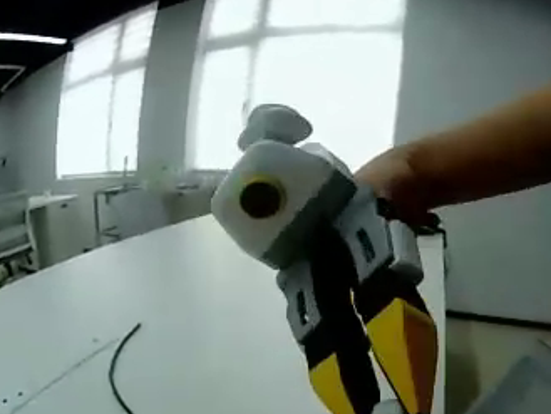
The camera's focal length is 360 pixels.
Measured from the camera, point x=151, y=409 is forty-one centimetres away.
Seen from the camera, point x=459, y=41 lies at a depth of two hundred eleven centimetres.
Point x=283, y=208 appears at a camera distance of twenty-one centimetres.
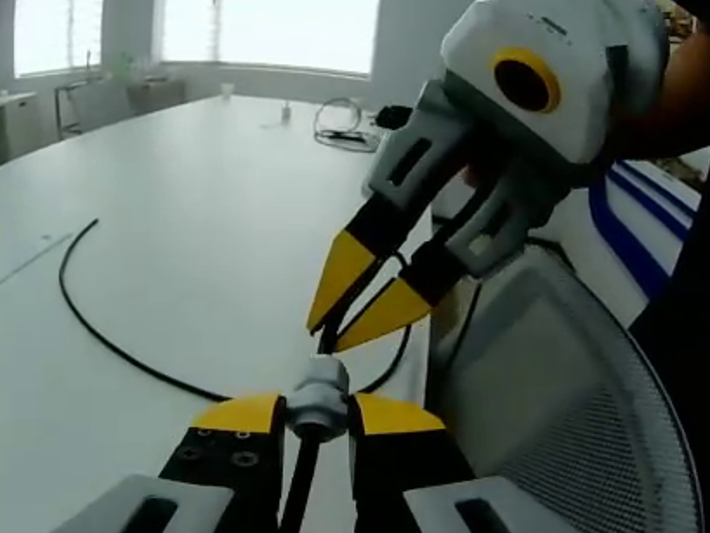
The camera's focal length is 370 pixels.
Measured from the camera, the gland @ x=316, y=400 is eleven centimetres away.
Seen from the camera, point x=415, y=25 lies at a depth of one hundred ninety-seven centimetres.
Point x=372, y=49 appears at a camera distance of two hundred ten centimetres.
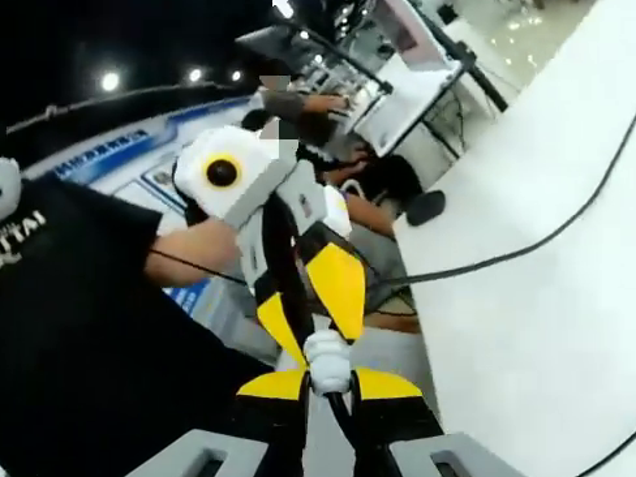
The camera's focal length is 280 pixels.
Measured from the camera, the gland @ x=331, y=361 is eleven centimetres away.
Seen from the camera, point x=183, y=39 lies at a depth of two hundred twenty-six centimetres.
Point x=438, y=318 appears at a camera distance of thirty-four centimetres.
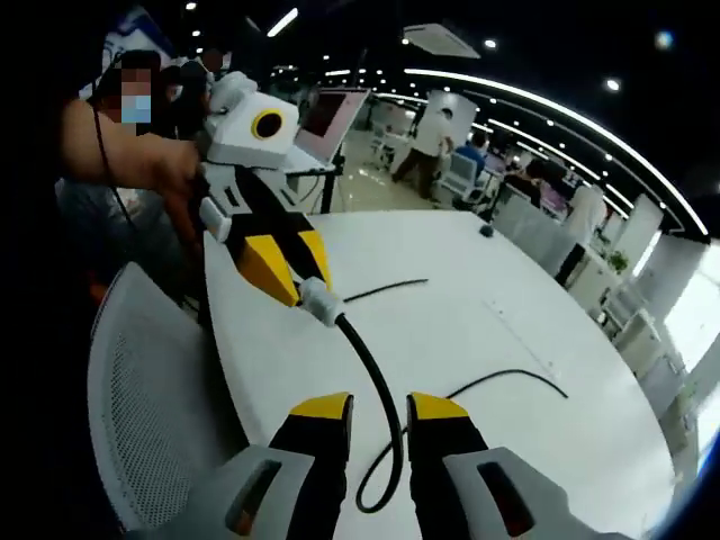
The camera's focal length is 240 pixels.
Measured from the camera, point x=492, y=386 is thirty-seven centimetres away.
Seen from the camera, point x=210, y=115 lies at a depth of thirteen centimetres.
Point x=524, y=221 appears at a camera distance of one hundred three centimetres.
